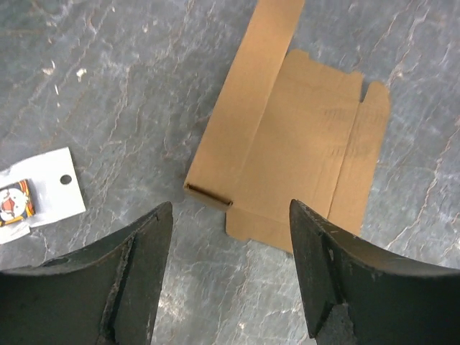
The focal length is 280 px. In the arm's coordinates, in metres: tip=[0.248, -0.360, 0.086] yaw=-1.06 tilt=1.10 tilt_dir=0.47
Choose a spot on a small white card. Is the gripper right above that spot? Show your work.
Small white card: at (39, 194)
Where the gripper would land: (230, 210)
Error right in the picture: about -0.133 m
Error up in the picture: about 0.017 m
Picture right, in the arm's axes = (cos(yaw), sin(yaw)) = (cos(-1.06), sin(-1.06)) = (0.489, -0.872)
Picture up, in the arm's axes = (-sin(yaw), cos(yaw)) = (0.872, 0.489)
Move = error right * picture right + error up * picture up = -0.133 * (0.489, -0.872) + 0.017 * (0.872, 0.489) = (-0.050, 0.124) m
New position = tip + move = (0.248, -0.360) + (-0.050, 0.124) = (0.198, -0.236) m
Length of the move = sqrt((-0.050)^2 + 0.124^2) = 0.134 m
Lined up (within 0.02 m)? 0.134 >= 0.02, so no
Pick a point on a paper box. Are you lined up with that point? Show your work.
Paper box: at (294, 158)
Where the gripper would land: (230, 210)
Error right in the picture: about 0.057 m
Error up in the picture: about 0.048 m
Picture right, in the arm's axes = (cos(yaw), sin(yaw)) = (cos(-1.06), sin(-1.06)) = (0.489, -0.872)
Picture up, in the arm's axes = (-sin(yaw), cos(yaw)) = (0.872, 0.489)
Move = error right * picture right + error up * picture up = 0.057 * (0.489, -0.872) + 0.048 * (0.872, 0.489) = (0.070, -0.026) m
New position = tip + move = (0.248, -0.360) + (0.070, -0.026) = (0.318, -0.386) m
Length of the move = sqrt(0.070^2 + (-0.026)^2) = 0.075 m
Lined up (within 0.02 m)? 0.075 >= 0.02, so no
